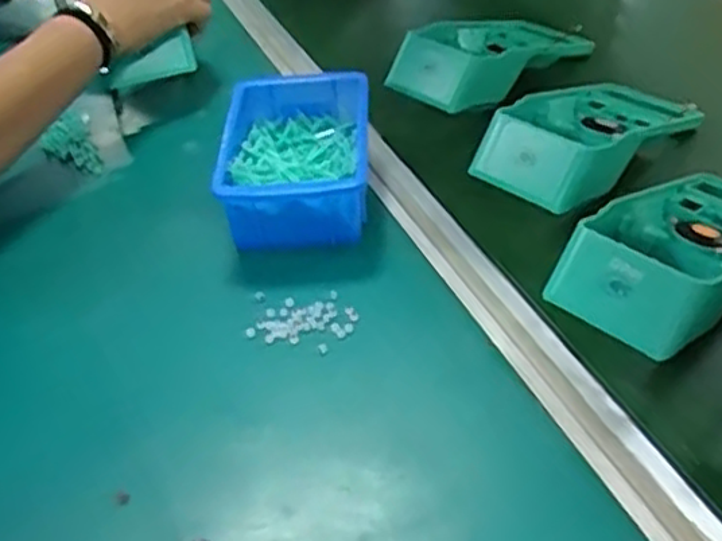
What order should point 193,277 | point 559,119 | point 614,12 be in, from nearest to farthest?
point 193,277
point 559,119
point 614,12

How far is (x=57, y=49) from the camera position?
0.627 meters

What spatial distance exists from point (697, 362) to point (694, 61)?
29.16 inches

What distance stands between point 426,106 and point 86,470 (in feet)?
1.309

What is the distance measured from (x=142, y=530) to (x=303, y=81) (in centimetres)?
36.1

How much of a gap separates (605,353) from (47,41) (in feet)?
1.490

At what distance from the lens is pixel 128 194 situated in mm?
618

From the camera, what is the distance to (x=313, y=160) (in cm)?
56.7

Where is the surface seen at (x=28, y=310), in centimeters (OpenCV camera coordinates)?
(-20.8, 2.5, 51.7)

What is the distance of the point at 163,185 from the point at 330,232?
16.3 cm

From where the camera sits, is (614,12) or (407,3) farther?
(407,3)

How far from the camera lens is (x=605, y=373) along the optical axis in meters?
0.457

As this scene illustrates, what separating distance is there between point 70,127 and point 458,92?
321 millimetres

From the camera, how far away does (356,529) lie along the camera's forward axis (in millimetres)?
385

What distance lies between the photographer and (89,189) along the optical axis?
61.9 cm

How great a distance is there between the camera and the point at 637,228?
522 millimetres

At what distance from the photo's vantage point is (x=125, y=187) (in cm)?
62.9

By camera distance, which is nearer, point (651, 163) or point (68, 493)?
point (68, 493)

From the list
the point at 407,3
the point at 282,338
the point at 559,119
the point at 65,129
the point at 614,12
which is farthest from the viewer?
the point at 407,3

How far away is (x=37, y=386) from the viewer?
1.539ft

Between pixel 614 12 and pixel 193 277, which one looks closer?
pixel 193 277

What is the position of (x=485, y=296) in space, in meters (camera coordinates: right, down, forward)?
(0.074, 0.016, 0.503)

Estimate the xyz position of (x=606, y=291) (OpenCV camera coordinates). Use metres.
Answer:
(0.132, 0.011, 0.458)
